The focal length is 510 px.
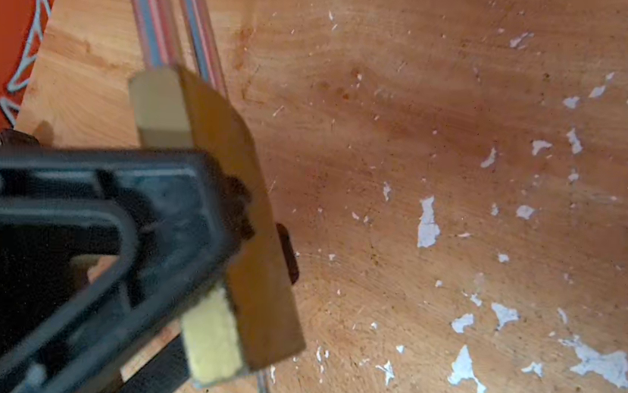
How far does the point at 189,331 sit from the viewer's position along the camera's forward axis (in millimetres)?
69

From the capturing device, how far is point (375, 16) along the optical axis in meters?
0.25

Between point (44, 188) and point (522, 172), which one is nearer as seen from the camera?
point (44, 188)

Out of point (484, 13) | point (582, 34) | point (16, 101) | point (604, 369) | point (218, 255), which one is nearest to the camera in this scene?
point (218, 255)

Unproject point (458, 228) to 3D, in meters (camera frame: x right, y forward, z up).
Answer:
(0.056, 0.201, -0.012)

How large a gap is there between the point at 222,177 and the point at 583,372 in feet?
0.48

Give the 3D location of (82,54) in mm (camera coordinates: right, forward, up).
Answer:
(-208, 454, 118)

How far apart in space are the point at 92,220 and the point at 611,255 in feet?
0.53

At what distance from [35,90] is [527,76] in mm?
474

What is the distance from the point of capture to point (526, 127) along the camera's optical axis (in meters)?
0.20

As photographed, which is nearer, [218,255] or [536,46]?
[218,255]

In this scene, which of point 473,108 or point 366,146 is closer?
point 473,108

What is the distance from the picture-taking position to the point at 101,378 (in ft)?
0.21

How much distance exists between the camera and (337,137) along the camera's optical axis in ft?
0.82

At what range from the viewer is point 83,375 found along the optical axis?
0.06 meters

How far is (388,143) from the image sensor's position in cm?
23.1

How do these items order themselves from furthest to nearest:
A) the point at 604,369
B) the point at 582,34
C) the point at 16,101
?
the point at 16,101 > the point at 582,34 > the point at 604,369

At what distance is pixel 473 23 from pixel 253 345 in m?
0.19

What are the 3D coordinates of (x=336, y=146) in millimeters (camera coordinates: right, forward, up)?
(10, 249, 22)

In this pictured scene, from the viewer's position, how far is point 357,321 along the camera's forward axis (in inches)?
8.62

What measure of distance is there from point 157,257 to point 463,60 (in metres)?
0.18

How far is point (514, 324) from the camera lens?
18.0 centimetres

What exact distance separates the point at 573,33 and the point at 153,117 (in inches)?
6.76
